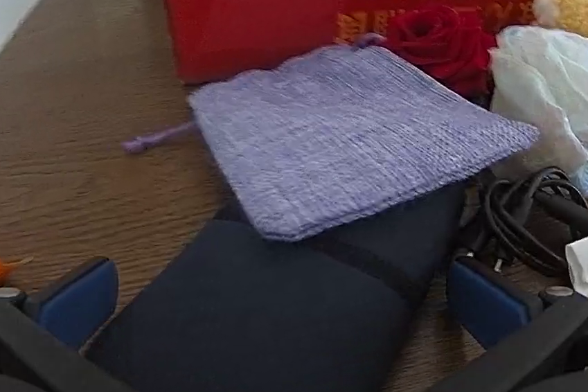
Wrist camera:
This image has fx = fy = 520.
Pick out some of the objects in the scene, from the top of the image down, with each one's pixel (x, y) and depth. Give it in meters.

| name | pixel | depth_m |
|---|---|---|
| red rose | [451, 46] | 0.215 |
| purple cloth pouch | [332, 136] | 0.174 |

